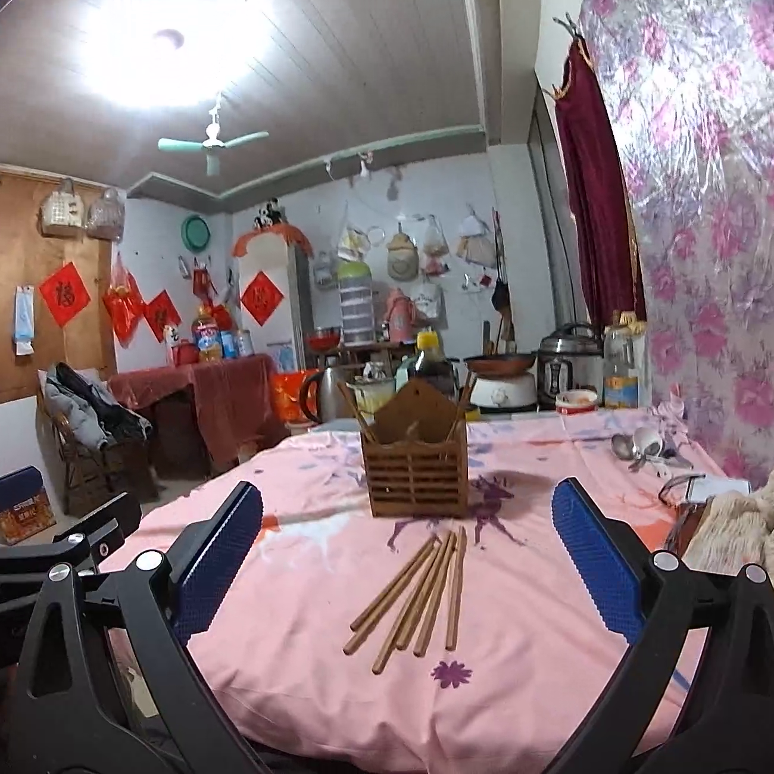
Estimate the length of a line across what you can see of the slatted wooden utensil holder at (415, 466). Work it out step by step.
Actual span ≈ 15.1 cm
Opposite edges: (362, 448), (467, 448)
Span in the image = 467 − 362 = 105 px
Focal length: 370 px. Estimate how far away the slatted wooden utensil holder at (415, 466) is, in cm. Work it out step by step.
Depth = focal length × actual span / span in the image = 370 × 15.1 / 105 = 53.2 cm
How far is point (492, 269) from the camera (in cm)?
263.3
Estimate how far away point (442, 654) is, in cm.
24.7
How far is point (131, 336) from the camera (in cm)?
217.2
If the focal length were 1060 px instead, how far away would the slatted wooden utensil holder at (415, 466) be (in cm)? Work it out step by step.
Depth = focal length × actual span / span in the image = 1060 × 15.1 / 105 = 152.4 cm
